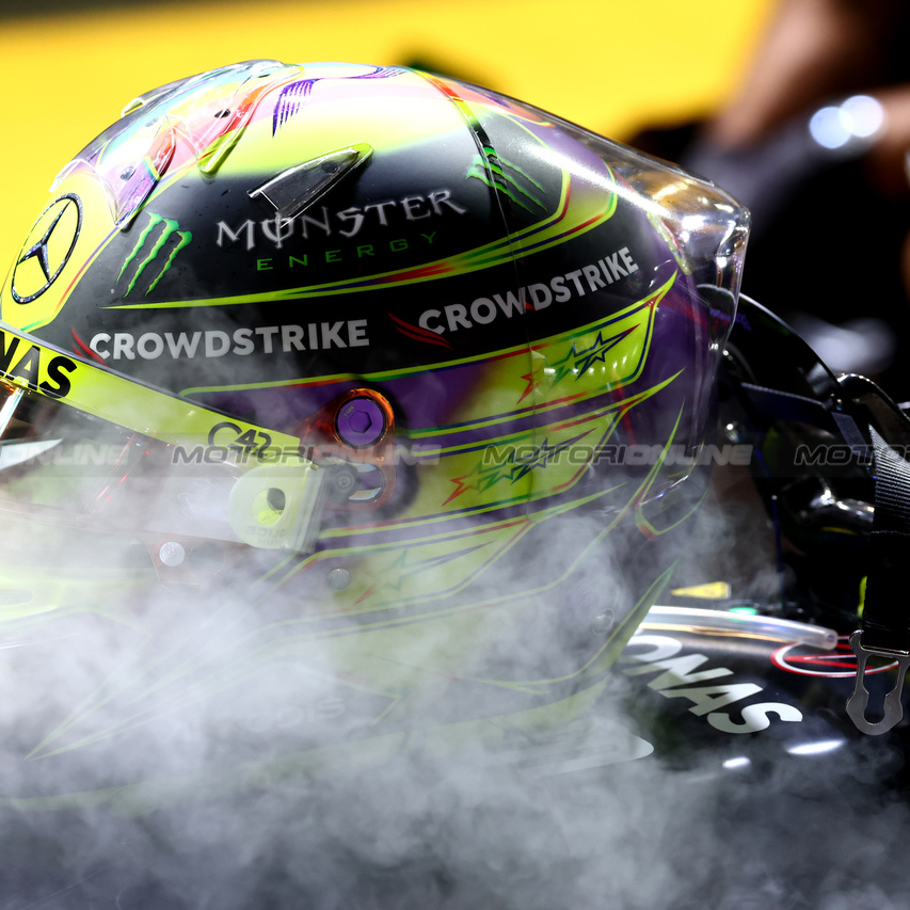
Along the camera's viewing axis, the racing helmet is 0.585 m out.
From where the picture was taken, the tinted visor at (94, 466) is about 0.595 m away.
